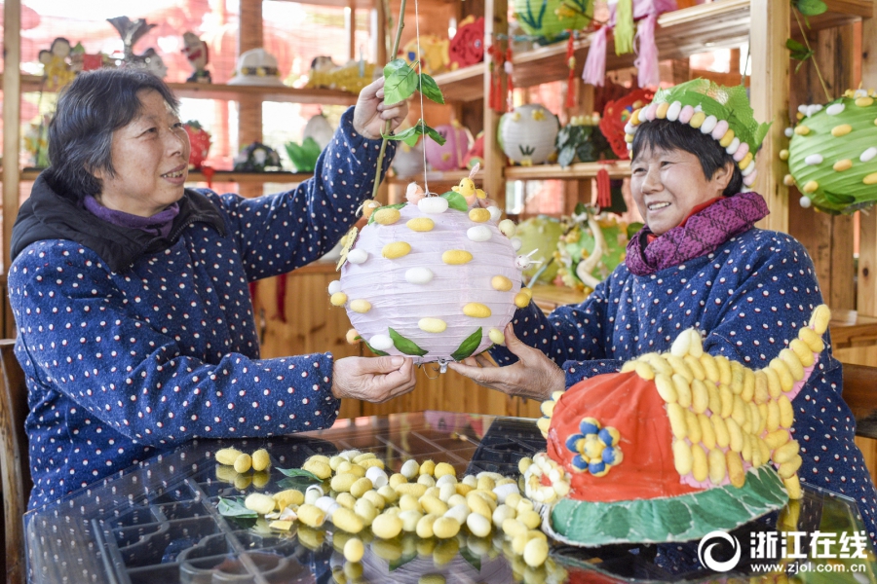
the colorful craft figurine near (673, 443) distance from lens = 144.9 cm
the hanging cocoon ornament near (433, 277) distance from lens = 166.2 cm
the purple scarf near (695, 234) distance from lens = 203.9 cm
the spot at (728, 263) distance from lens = 201.1 cm
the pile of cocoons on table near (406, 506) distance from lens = 155.4 cm
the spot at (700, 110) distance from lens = 203.4 cm
